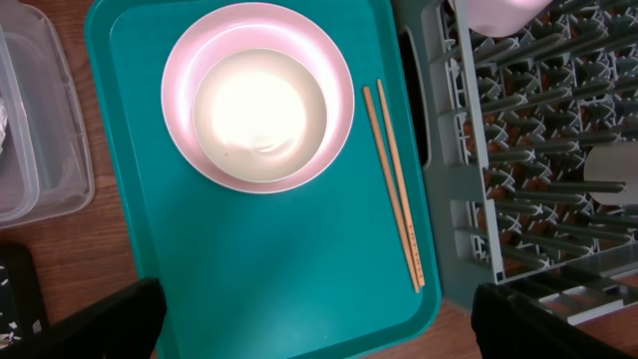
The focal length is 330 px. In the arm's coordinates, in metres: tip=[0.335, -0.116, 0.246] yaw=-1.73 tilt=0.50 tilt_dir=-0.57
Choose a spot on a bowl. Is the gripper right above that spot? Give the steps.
Bowl: pixel (246, 28)
Spot straight below the gripper: (267, 212)
Error right in the image: about -0.024 m
Error up in the image: about 0.185 m
Image right, in the arm's axes = (cos(yaw), sin(yaw)) = (cos(-1.73), sin(-1.73)) = (-0.159, -0.987)
Image up, in the arm's axes = (-sin(yaw), cos(yaw)) = (0.987, -0.159)
Move = error right * image right + error up * image up = -0.024 * (-0.159, -0.987) + 0.185 * (0.987, -0.159) = (0.186, -0.006) m
Goal = tip + move = (0.335, -0.116) + (0.186, -0.006) = (0.521, -0.122) m
Length of the move = sqrt(0.186^2 + (-0.006)^2) = 0.186 m
Lined up (within 0.02 m)? 0.186 >= 0.02, so no
